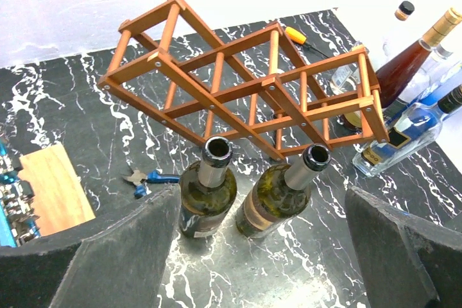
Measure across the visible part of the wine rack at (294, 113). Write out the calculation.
Physical span ≈ 42.5 cm
Opposite edges: (113, 55), (381, 116)
Span in pixels = √((381 − 113)² + (116 − 55)²) = 275 px
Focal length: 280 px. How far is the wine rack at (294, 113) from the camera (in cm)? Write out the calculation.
Depth = focal length × physical span ÷ span in pixels = 280 × 42.5 ÷ 275 = 43.3 cm
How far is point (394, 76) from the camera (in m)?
0.546
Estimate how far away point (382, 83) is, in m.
0.567
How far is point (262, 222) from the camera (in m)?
0.406
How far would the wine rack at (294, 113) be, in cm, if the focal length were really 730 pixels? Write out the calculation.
Depth = focal length × physical span ÷ span in pixels = 730 × 42.5 ÷ 275 = 112.8 cm
